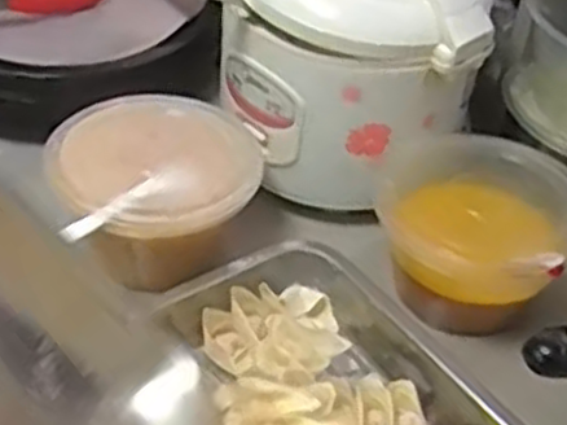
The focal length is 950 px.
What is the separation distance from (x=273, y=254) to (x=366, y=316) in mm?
91

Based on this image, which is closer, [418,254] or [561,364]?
[561,364]

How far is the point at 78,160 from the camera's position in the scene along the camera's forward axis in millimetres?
753

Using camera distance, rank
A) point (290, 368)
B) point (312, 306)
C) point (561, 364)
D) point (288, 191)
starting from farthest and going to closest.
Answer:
1. point (288, 191)
2. point (312, 306)
3. point (290, 368)
4. point (561, 364)

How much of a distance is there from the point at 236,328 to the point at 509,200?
238 mm

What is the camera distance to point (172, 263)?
81.1 cm

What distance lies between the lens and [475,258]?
73.1 cm

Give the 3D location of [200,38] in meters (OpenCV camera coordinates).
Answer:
(-0.081, -0.169, 0.916)

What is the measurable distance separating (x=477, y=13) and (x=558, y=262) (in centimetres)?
21.3

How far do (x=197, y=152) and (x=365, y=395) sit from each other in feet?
0.798

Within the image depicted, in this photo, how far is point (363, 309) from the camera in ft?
2.516

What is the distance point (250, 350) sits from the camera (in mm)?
715

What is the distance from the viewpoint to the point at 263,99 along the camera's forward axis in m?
0.792

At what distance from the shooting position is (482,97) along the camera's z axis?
0.951 meters

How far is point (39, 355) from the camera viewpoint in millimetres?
523

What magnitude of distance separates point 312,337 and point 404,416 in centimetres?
9.3

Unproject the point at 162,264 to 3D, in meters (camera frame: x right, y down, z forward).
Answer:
(-0.104, 0.045, 0.813)

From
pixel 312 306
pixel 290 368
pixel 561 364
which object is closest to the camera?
pixel 561 364

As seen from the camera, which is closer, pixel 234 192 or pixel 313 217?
pixel 234 192

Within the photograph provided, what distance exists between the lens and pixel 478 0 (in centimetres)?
76.9

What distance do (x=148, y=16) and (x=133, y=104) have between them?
0.157 metres

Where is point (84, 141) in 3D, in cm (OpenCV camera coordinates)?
(-16.0, -5.7, 76.3)
